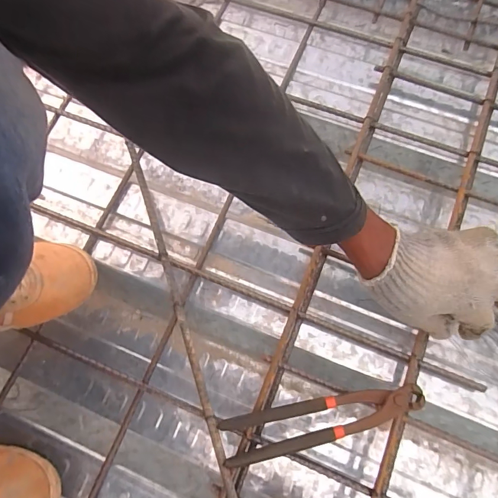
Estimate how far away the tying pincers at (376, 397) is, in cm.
41.9
